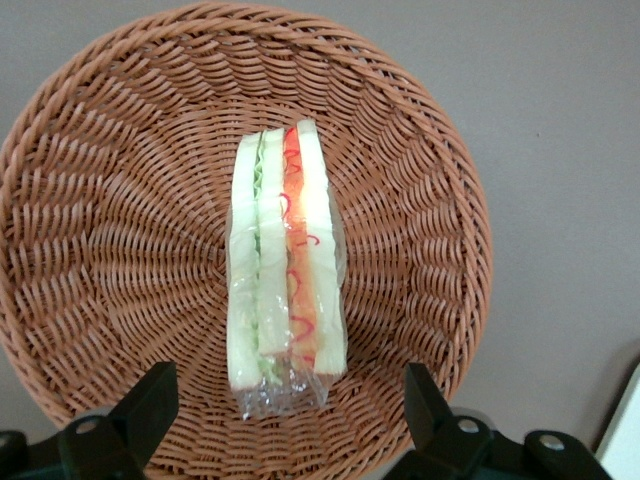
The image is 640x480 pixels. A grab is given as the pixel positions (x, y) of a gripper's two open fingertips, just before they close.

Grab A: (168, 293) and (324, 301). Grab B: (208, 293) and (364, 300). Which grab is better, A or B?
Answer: B

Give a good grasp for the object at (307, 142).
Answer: [[208, 299], [372, 266]]

